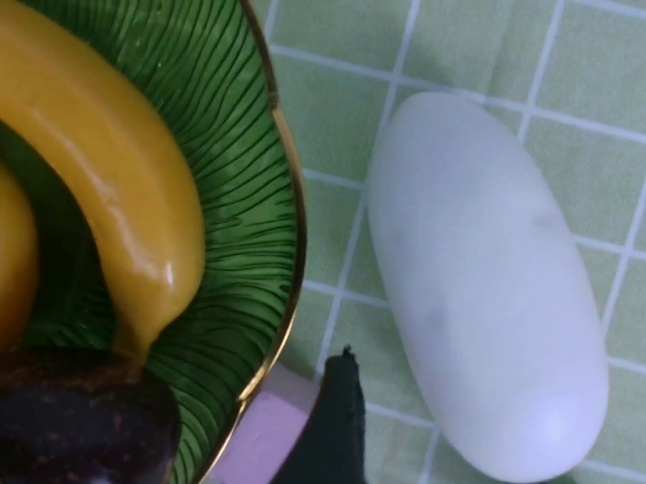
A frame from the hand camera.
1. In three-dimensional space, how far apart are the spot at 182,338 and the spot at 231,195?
Around 0.056 meters, point to point.
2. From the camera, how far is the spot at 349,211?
Close to 0.232 meters.
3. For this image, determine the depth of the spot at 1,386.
Maybe 0.158 meters.
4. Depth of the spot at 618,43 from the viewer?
It's roughly 0.229 meters from the lens.
